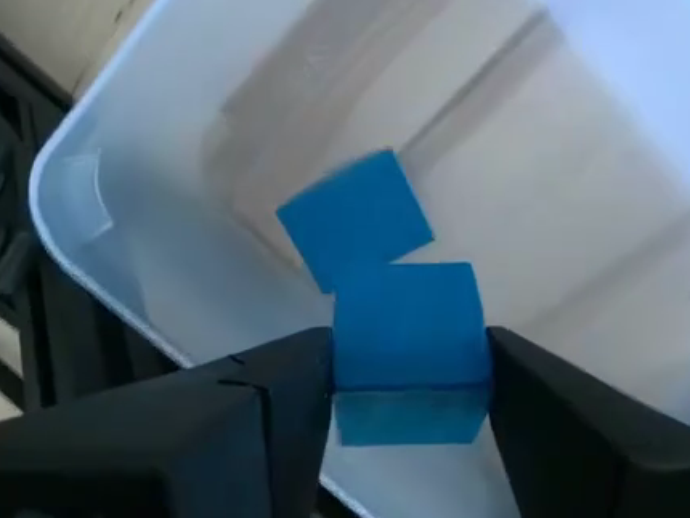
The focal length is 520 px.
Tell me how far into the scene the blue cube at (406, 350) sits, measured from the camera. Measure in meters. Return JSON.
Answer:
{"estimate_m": 0.098}
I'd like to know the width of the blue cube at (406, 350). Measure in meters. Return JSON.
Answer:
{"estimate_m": 0.029}
